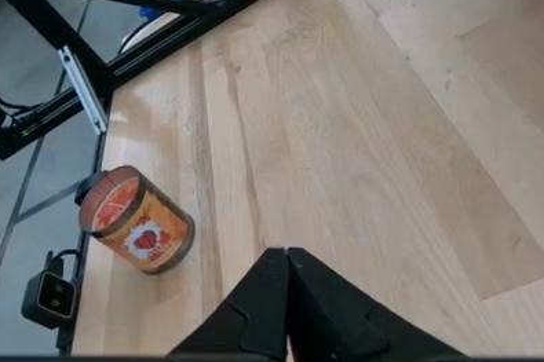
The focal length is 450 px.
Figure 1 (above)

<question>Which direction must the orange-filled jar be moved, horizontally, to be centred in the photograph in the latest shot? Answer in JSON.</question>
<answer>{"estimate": "right"}</answer>
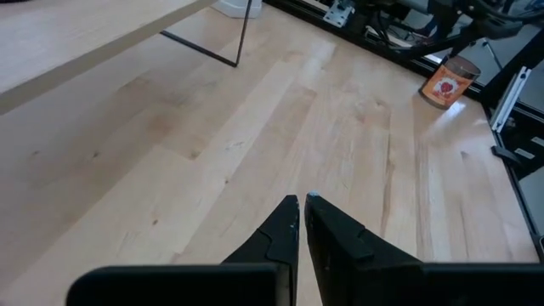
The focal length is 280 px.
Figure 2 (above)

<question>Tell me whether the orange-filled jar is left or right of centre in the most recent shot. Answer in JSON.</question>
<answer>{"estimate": "right"}</answer>
